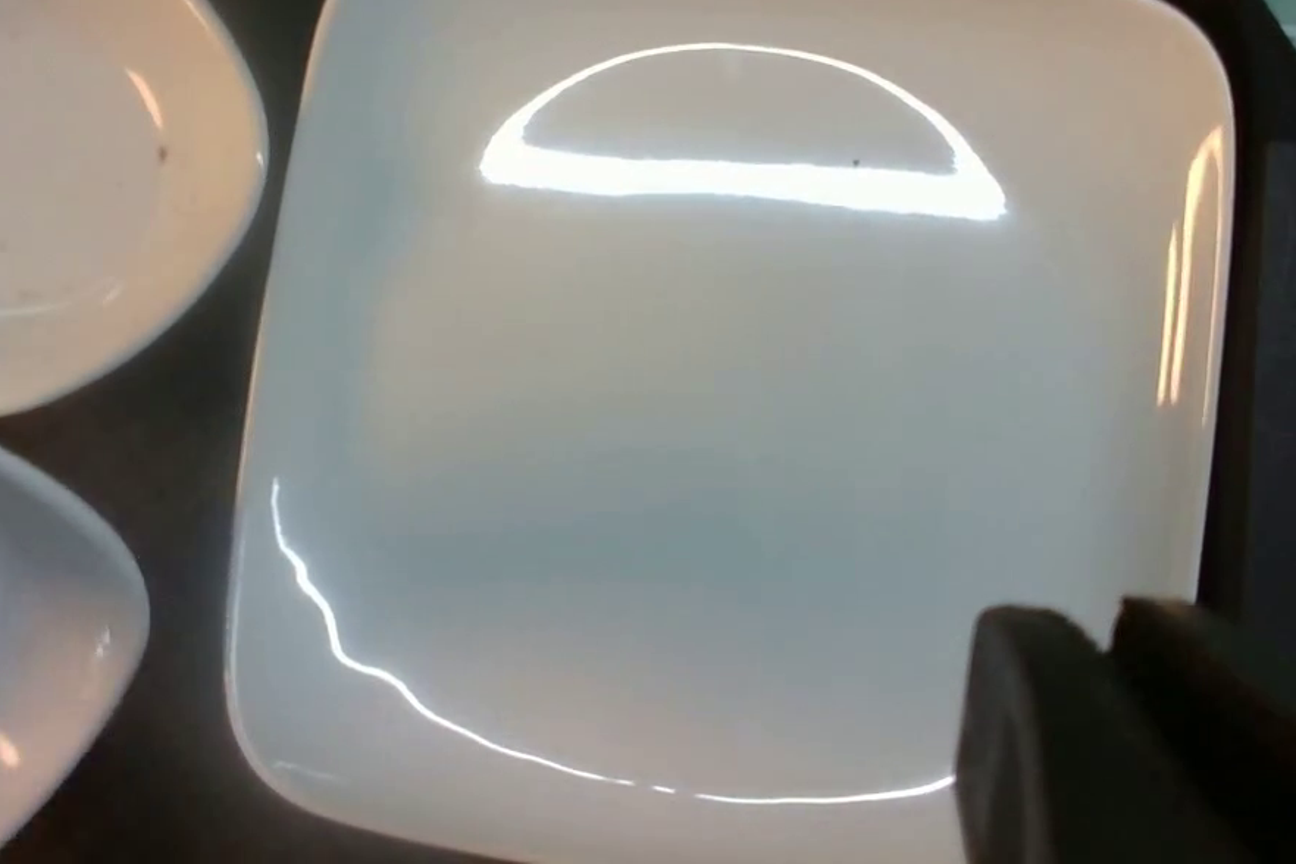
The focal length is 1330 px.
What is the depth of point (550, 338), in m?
0.350
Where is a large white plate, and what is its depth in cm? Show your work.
Pixel: (732, 381)
Opposite edges: (258, 359), (1209, 452)
Size in pixels = sqrt((1209 - 258)^2 + (452 - 359)^2) = 956 px
True size ≈ 24.2 cm
Depth = focal length * true size / size in pixels = 1330 * 24.2 / 956 = 33.7 cm
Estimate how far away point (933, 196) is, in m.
0.350
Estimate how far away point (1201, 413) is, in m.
0.336
